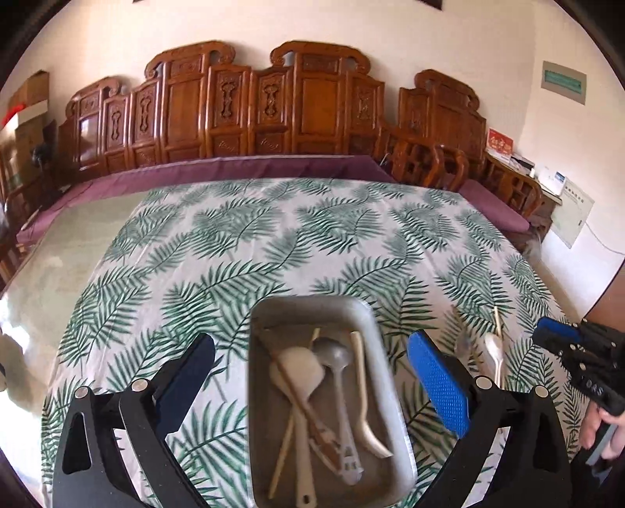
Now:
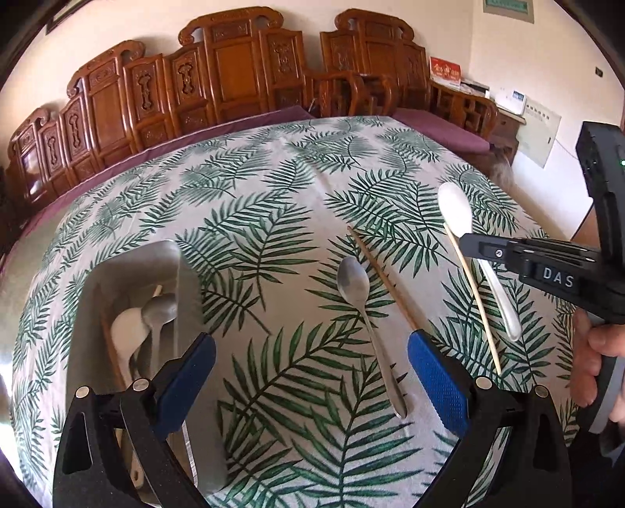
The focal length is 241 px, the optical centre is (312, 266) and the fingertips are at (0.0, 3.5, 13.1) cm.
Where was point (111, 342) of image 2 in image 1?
[286, 378]
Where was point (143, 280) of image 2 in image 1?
[304, 321]
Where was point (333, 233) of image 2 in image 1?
[444, 308]
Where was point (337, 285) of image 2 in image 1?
[455, 350]
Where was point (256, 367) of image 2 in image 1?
[408, 402]
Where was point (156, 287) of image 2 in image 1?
[313, 330]
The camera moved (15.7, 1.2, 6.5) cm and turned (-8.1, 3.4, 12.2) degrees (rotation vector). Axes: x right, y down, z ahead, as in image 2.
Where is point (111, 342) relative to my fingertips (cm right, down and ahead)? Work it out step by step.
Match in image 1: (286, 378)
Lens distortion: too large to triangulate
Estimated depth ≈ 14.5 cm
Right of the camera ≈ -17.3 cm
Down from the camera ≈ 6.6 cm
Offset = (right, down, depth) − fingertips = (-17.3, 6.6, 14.5) − (0.0, 3.5, 13.1) = (-17.3, 3.1, 1.4) cm
Between the fingers? no
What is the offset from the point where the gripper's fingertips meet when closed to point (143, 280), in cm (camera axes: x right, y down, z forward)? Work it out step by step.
Match in image 1: (304, 321)
Lens distortion: too large to triangulate
Estimated depth ≈ 20.1 cm
Right of the camera ≈ -17.2 cm
Down from the camera ≈ 1.5 cm
Offset = (right, down, depth) − fingertips = (-17.2, 1.5, 20.1) − (0.0, 3.5, 13.1) = (-17.2, -2.0, 7.0) cm
Between the fingers? no
